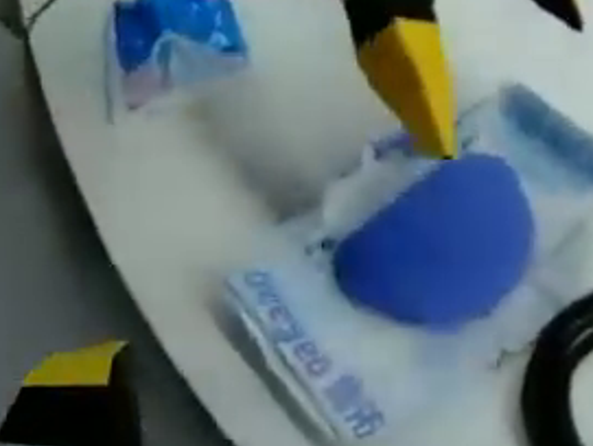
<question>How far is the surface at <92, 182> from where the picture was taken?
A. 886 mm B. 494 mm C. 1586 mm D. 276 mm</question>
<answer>D</answer>
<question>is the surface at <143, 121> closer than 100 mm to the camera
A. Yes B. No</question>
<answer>B</answer>
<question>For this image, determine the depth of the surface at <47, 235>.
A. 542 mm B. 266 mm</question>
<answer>B</answer>
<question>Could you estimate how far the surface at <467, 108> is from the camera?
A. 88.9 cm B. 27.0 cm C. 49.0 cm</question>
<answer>B</answer>
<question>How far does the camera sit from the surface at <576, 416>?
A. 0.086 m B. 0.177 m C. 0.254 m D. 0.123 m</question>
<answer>B</answer>
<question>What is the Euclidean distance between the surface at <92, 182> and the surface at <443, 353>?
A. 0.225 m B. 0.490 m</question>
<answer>A</answer>
